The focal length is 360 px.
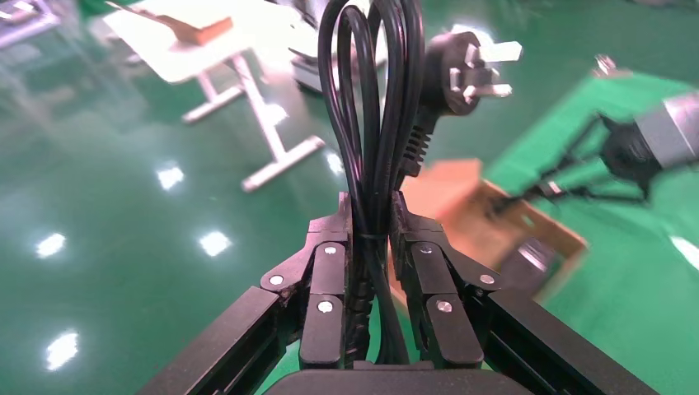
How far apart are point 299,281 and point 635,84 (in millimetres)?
865

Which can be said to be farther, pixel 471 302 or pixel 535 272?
pixel 535 272

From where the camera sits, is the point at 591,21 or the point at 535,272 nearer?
the point at 535,272

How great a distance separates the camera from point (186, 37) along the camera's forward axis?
134.3 centimetres

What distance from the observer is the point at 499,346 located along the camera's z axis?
10.1cm

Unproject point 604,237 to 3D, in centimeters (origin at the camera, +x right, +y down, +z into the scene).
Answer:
(37.3, 5.2, 52.1)

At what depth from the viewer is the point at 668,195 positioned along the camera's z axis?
542 millimetres

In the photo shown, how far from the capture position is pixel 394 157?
144 mm

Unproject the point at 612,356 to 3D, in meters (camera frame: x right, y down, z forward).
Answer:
(0.315, 0.186, 0.426)

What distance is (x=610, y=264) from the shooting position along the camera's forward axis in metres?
0.495

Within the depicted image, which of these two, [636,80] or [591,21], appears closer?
[636,80]

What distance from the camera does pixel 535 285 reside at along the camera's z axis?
18.36 inches

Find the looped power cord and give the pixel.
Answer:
(370, 90)

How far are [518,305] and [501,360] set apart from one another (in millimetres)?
18

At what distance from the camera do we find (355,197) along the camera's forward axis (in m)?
0.149

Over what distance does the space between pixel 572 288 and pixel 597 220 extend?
12.9cm

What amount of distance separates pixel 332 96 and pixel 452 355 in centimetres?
10.5

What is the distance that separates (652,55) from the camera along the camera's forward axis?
1876mm
